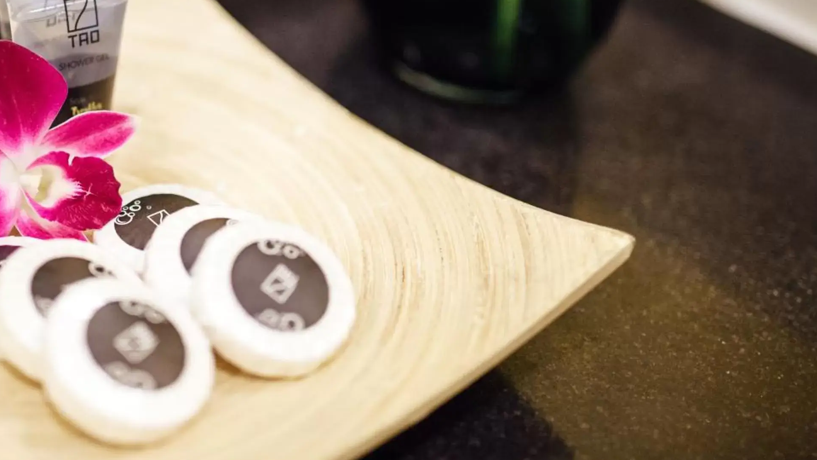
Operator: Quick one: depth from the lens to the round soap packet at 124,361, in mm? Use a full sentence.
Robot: Along the camera's viewing axis, the round soap packet at 124,361 is 462 millimeters out.
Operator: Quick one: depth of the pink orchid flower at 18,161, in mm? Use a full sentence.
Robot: Along the camera's viewing axis, the pink orchid flower at 18,161 is 531 millimeters out.
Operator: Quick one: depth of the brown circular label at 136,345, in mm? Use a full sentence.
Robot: Along the camera's viewing axis, the brown circular label at 136,345 is 466 millimeters out.
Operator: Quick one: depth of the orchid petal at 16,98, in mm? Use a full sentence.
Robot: Along the camera's viewing axis, the orchid petal at 16,98 is 524 millimeters out.
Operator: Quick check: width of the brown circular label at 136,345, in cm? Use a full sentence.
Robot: The breadth of the brown circular label at 136,345 is about 2.9 centimeters.
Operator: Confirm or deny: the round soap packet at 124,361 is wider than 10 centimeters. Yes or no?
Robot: no
